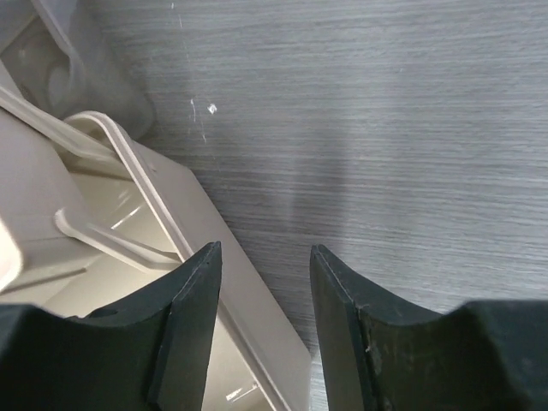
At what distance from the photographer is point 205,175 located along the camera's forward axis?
0.272m

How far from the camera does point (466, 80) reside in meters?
0.222

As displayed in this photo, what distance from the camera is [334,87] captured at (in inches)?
9.62

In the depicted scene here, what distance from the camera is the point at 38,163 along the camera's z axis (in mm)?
141

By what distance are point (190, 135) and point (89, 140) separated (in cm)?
11.5

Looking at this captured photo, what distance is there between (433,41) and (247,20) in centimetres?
13.8

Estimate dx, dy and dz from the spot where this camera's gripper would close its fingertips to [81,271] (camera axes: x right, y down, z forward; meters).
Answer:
(-0.083, 0.011, 0.002)

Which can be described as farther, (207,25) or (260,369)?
(207,25)

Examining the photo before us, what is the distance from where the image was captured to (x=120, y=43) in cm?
29.2

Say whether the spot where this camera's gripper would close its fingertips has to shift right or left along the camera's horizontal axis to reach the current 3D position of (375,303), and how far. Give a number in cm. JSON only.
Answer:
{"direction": "right", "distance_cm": 2.7}

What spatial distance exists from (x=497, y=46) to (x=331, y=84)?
10.8 centimetres

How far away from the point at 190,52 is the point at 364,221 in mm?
193

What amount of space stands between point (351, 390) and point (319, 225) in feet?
0.577

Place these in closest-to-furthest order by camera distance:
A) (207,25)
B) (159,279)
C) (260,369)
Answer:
(159,279) < (260,369) < (207,25)

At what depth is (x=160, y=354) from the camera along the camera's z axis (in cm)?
6.8

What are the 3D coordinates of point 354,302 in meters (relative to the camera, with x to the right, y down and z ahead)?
(0.020, 0.022, 0.080)

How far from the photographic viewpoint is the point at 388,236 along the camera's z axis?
0.236 metres

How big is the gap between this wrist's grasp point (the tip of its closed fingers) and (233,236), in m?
0.110

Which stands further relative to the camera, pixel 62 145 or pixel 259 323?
pixel 259 323

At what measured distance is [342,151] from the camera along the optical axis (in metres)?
0.243

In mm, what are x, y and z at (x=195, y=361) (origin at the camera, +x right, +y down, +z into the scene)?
(-22, 45, 99)

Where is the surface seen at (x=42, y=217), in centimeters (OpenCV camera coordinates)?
(-8.5, 0.3, 12.4)

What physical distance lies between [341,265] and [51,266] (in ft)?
0.343

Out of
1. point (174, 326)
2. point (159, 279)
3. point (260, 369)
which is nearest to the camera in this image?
point (174, 326)

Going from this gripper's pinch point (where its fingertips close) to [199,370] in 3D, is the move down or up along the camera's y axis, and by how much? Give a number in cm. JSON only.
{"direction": "down", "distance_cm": 3.3}

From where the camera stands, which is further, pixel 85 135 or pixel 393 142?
pixel 393 142

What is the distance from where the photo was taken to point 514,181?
0.706 feet
